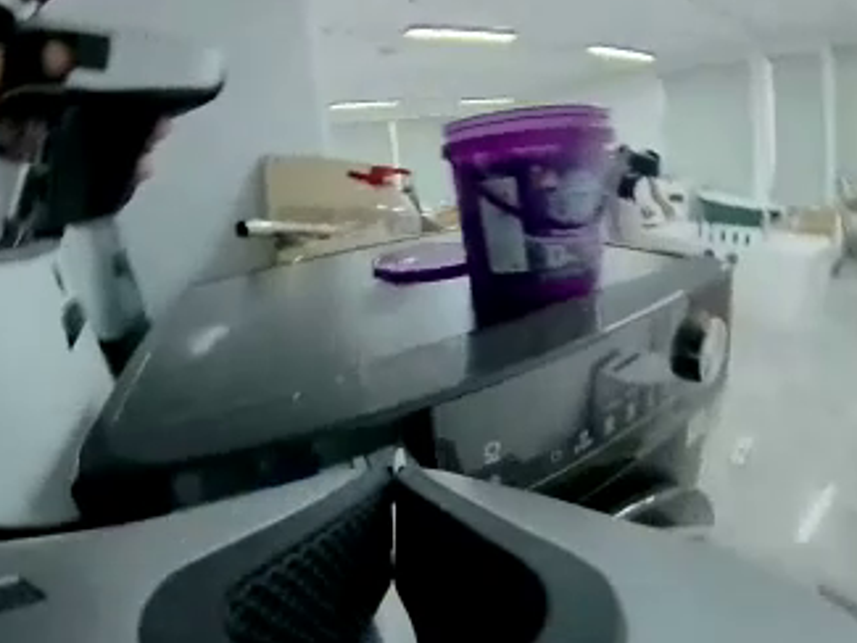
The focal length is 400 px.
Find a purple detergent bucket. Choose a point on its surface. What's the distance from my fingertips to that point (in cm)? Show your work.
Where the fingertips would meet: pixel (375, 466), depth ≈ 10.7 cm
Purple detergent bucket: pixel (531, 206), depth ≈ 31.8 cm
Ahead = object depth - fingertip depth = 31.8 - 10.7 = 21.1 cm
Right of the fingertips ≈ 11.5 cm
Down from the fingertips ≈ -11.2 cm
Total distance = √(ahead² + right² + down²) = √(21.1² + 11.5² + (-11.2)²) = 26.5 cm
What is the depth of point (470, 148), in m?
0.331
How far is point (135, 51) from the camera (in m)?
0.144
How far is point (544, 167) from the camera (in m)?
0.306
